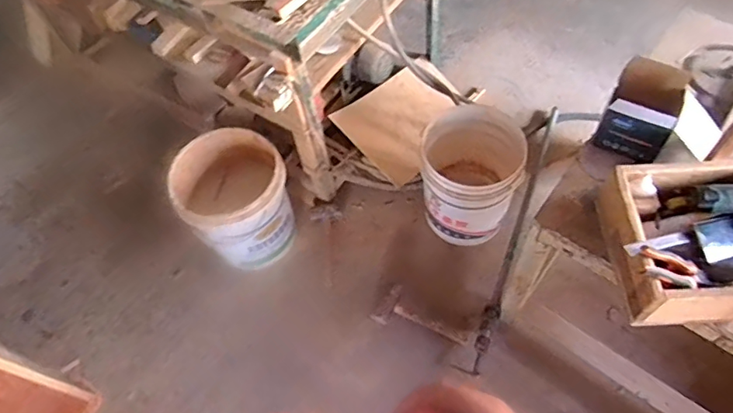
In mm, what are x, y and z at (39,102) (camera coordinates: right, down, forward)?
(-1258, -404, 2036)

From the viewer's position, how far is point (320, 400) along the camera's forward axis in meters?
1.464

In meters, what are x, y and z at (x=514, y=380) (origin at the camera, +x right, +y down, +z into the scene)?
(0.425, 0.499, 1.470)

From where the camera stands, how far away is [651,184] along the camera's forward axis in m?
0.916

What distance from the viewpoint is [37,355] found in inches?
63.18

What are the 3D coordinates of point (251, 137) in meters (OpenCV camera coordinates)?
(-0.337, -0.203, 1.525)

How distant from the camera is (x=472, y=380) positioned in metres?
1.500

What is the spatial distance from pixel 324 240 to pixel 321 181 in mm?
194

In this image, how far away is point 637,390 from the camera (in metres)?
1.302

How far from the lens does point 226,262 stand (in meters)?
1.610

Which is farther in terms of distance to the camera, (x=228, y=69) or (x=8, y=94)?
(x=8, y=94)

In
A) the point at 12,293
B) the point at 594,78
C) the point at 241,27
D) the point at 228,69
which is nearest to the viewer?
the point at 241,27

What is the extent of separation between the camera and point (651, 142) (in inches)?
39.59

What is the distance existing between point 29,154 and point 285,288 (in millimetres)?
1159

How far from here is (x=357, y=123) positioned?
1736 millimetres

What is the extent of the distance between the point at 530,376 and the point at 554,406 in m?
0.102

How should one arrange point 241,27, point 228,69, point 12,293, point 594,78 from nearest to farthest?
point 241,27 < point 228,69 < point 12,293 < point 594,78

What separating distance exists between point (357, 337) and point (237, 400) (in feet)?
1.258

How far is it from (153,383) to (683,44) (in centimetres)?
170.0

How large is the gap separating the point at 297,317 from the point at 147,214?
2.053 feet

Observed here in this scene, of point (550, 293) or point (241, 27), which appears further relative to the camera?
point (550, 293)

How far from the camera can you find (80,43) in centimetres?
208.6

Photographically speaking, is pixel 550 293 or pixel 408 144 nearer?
pixel 550 293
